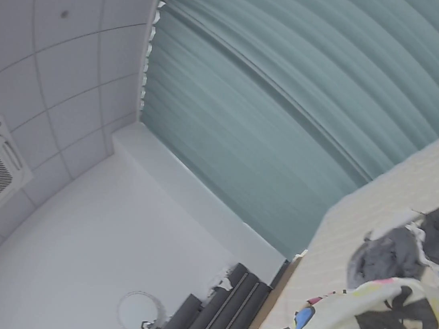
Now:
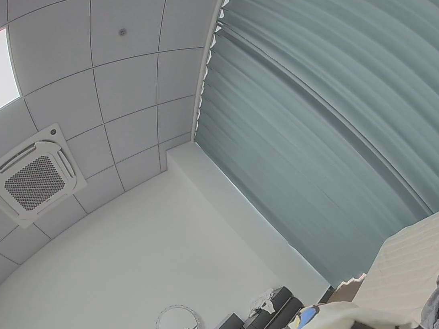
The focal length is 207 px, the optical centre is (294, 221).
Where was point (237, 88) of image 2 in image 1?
[181, 64]
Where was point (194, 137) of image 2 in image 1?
[139, 117]
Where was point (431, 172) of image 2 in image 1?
[371, 141]
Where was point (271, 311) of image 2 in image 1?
[228, 288]
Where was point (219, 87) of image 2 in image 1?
[163, 63]
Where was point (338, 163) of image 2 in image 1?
[281, 136]
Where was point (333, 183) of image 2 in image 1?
[277, 155]
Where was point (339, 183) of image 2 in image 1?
[284, 156]
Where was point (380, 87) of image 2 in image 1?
[319, 58]
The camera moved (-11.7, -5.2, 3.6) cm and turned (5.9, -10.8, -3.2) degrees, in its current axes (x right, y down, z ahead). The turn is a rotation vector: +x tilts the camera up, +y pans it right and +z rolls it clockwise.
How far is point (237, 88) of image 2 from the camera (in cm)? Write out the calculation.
Match in image 1: (181, 64)
Lens distortion: too large to triangulate
Depth by eye ≈ 181.2 cm
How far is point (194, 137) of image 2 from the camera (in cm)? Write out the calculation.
Match in image 1: (139, 117)
Lens distortion: too large to triangulate
Depth by eye ≈ 273.7 cm
